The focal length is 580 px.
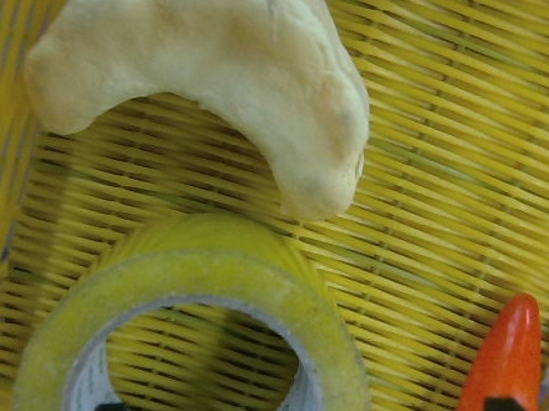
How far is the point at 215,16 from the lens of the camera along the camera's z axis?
6.46 inches

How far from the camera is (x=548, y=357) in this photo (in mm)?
231

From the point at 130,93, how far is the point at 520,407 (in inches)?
5.51

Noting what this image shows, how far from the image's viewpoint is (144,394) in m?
0.231

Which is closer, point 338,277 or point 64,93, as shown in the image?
point 64,93

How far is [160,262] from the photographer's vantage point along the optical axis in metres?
0.168

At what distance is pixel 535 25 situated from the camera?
0.677ft

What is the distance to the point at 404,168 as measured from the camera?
0.216 meters

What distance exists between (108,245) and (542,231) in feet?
0.537

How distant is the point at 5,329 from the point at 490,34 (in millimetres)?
213

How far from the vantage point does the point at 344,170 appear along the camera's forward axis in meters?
0.184

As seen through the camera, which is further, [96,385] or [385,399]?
[385,399]

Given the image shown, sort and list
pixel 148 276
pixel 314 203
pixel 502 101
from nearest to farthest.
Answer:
pixel 148 276 → pixel 314 203 → pixel 502 101

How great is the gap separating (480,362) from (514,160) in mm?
77

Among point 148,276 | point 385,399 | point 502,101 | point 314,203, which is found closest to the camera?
point 148,276

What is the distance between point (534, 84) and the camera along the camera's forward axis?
21.0 cm

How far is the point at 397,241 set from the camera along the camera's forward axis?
0.222 meters

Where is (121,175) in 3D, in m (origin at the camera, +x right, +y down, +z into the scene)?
(-0.057, -0.011, 0.216)

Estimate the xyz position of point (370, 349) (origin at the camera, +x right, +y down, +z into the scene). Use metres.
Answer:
(0.038, 0.057, 0.230)

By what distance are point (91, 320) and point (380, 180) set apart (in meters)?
0.115

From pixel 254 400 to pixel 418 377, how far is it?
0.066 metres

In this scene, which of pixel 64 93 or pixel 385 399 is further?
pixel 385 399

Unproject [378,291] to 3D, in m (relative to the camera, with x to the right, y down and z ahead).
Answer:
(0.040, 0.033, 0.226)
